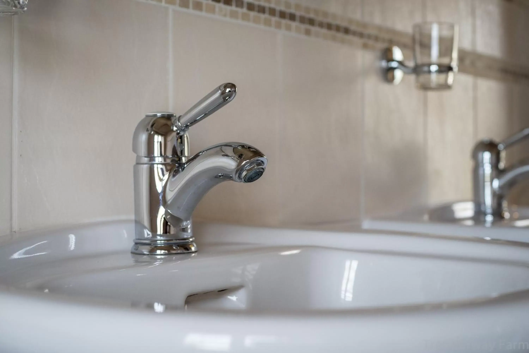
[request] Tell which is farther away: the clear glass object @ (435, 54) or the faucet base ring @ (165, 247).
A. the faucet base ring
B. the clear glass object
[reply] B
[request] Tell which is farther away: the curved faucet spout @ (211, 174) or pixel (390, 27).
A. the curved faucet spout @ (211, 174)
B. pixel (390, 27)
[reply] B
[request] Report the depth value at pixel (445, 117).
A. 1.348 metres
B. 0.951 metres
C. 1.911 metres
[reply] A
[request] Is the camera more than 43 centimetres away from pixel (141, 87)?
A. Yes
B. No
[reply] A
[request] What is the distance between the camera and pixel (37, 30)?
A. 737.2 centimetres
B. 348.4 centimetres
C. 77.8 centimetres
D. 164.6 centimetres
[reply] C
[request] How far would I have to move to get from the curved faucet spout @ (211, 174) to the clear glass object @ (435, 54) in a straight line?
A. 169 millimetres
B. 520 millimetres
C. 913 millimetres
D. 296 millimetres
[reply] B
